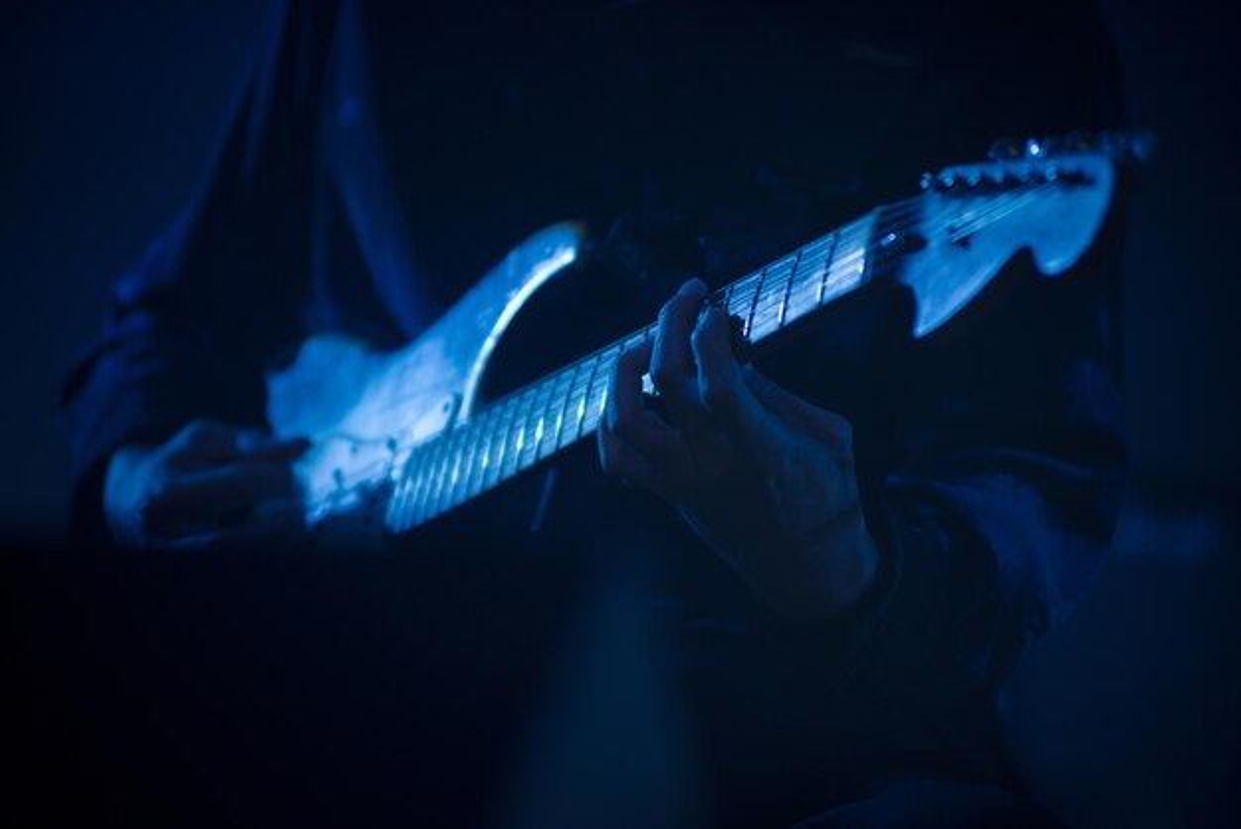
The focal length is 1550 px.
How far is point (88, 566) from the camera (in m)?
1.05
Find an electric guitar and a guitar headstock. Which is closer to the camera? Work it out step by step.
Electric guitar: at (476, 449), depth ≈ 131.2 cm
Guitar headstock: at (1012, 215), depth ≈ 106.0 cm
Comparison: 106.0 < 131.2
Answer: guitar headstock
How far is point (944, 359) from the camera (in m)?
1.28
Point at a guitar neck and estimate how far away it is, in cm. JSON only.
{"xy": [587, 383], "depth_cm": 123.6}
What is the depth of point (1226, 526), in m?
1.57
